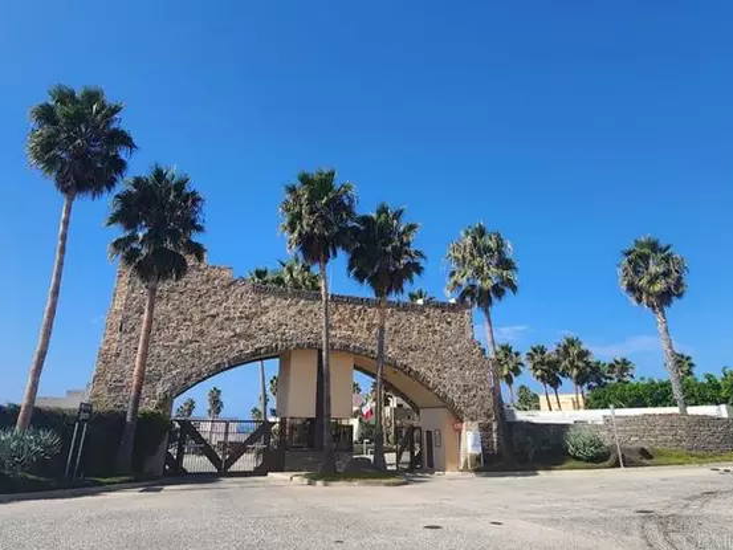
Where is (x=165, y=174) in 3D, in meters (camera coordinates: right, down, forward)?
(-9.23, -4.61, 22.92)

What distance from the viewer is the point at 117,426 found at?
21.2 m

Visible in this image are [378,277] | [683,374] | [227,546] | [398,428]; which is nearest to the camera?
[227,546]

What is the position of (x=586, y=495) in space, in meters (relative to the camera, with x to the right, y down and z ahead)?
(6.64, 6.65, 15.40)

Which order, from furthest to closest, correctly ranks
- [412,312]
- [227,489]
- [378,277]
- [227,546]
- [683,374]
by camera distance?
[683,374] > [412,312] > [378,277] > [227,489] > [227,546]

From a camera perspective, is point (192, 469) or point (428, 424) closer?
point (192, 469)

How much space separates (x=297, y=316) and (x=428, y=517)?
724 inches

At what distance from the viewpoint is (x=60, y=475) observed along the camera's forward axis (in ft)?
60.2

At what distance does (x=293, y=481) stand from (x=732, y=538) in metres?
16.2

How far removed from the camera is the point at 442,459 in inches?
1211

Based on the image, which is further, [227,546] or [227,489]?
[227,489]

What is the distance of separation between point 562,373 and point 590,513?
53489 mm

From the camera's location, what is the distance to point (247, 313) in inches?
1067

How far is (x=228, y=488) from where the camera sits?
745 inches

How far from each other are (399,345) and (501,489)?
13.1m

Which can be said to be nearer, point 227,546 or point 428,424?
point 227,546

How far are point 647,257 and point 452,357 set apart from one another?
1924cm

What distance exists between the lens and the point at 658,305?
37969 millimetres

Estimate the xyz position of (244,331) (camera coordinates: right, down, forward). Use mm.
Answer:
(-6498, 3041, 26733)

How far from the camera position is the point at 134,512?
11.1 m

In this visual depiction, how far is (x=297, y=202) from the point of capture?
23.6 m

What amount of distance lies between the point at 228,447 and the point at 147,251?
1151 centimetres

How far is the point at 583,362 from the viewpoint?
60.1 meters
